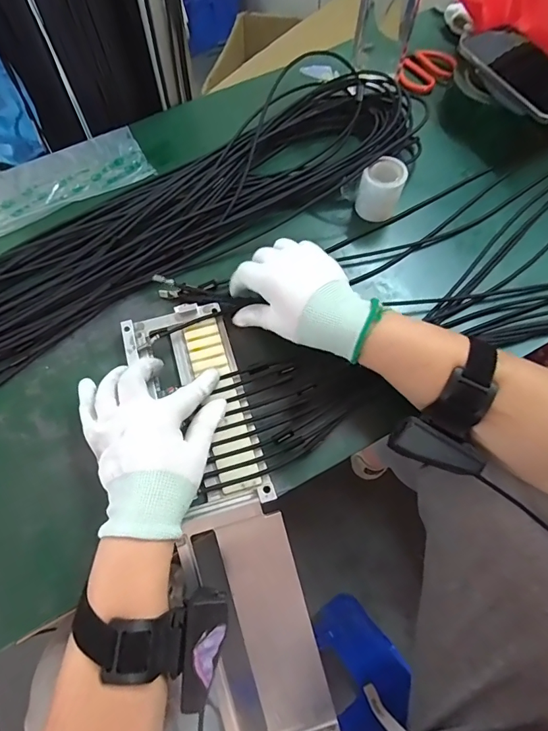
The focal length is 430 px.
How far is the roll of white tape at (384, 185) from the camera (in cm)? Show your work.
Opposite edges: (393, 157), (367, 221)
Real size ≈ 7.6 cm
Apparent size = √((393 - 367)² + (221 - 157)²) = 69 px
Depth = focal length × real size / apparent size = 430 × 7.6 / 69 = 47.4 cm
